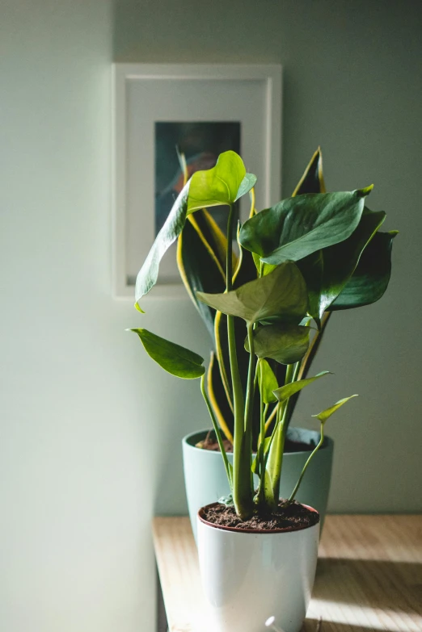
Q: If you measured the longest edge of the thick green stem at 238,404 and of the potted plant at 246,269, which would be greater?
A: The potted plant, I'd say.
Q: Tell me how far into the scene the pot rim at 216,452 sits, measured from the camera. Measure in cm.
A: That's 128cm.
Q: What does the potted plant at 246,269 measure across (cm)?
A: Probably around 30cm.
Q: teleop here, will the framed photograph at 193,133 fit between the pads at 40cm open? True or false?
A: true
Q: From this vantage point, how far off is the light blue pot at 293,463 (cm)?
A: 126cm.
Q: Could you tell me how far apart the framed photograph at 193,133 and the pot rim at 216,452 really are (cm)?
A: Straight line: 47cm.
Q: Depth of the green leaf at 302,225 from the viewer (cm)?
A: Close to 104cm.
